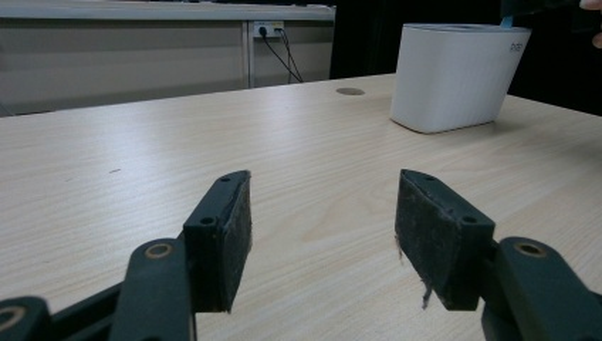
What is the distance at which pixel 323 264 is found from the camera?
0.175 metres

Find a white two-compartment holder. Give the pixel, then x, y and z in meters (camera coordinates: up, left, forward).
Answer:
(455, 76), at (0.101, -0.163, 0.325)

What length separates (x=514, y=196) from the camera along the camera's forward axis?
24.9 cm

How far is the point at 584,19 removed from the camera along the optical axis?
0.295 metres

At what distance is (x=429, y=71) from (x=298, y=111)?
0.165 metres

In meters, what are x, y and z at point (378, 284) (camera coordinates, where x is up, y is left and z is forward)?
(-0.061, -0.041, 0.165)

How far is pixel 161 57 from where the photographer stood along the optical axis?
1368 mm

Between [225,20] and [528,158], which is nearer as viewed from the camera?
[528,158]

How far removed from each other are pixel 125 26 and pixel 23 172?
126.4 cm

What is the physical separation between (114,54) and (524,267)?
1544mm

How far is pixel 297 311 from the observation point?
14.8 centimetres

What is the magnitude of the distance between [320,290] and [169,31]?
1478 mm

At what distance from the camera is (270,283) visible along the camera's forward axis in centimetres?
16.2

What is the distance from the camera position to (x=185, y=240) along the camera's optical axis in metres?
0.069

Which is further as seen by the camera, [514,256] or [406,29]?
[406,29]

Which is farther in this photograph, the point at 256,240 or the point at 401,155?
the point at 401,155

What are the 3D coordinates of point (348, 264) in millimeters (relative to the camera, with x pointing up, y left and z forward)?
(-54, -27, 176)

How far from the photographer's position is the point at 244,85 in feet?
5.407
